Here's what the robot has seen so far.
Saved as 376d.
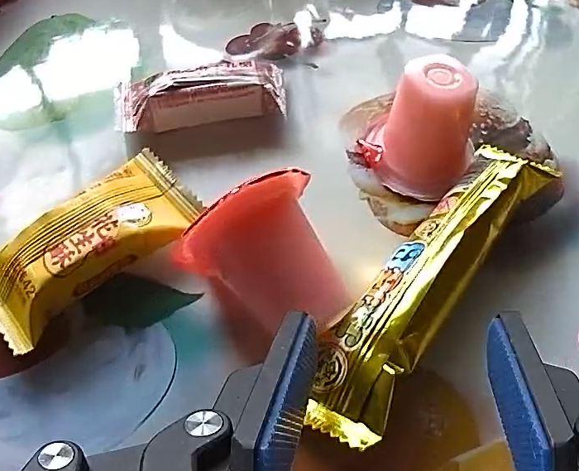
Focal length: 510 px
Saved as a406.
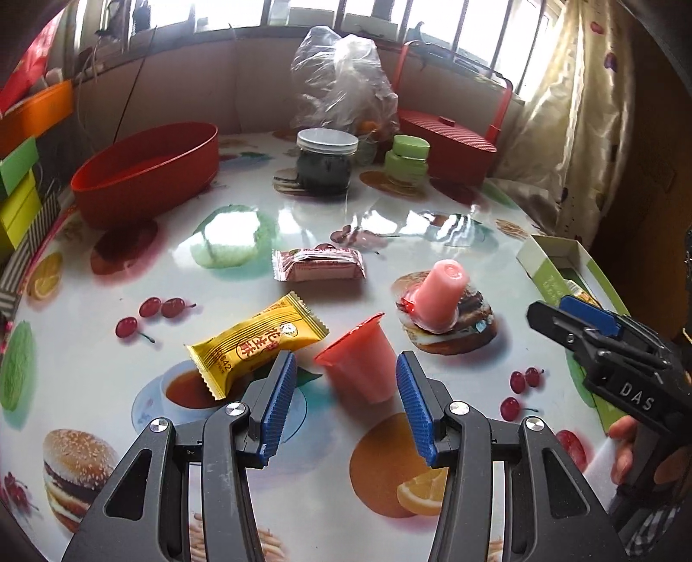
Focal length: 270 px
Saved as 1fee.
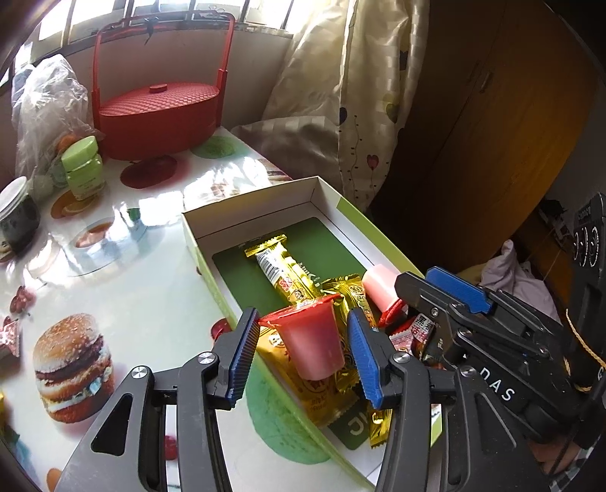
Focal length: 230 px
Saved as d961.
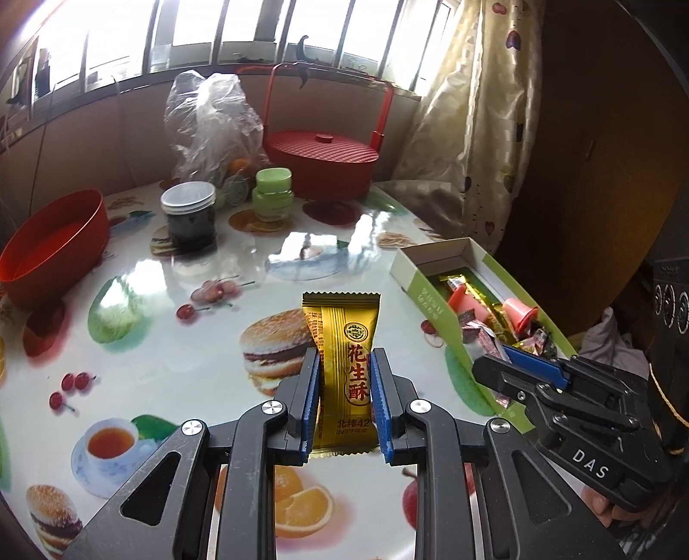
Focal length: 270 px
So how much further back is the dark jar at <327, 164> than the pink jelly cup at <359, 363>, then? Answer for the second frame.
~0.137 metres
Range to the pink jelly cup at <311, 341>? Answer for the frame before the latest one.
~0.109 metres
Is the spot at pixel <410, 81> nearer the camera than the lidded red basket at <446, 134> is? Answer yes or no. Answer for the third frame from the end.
No
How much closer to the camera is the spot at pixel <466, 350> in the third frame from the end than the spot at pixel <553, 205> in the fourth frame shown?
0.474 metres
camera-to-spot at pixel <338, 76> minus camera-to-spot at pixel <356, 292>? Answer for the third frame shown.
~0.298 metres
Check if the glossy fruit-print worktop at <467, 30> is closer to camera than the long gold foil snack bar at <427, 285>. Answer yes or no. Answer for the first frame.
No
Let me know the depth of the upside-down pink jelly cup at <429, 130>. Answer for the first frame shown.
~0.169 metres
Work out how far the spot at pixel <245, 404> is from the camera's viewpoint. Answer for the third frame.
~0.124 metres
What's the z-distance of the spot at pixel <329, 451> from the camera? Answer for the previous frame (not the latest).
~0.099 metres
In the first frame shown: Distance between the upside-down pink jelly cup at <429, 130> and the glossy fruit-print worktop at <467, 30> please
~0.124 metres
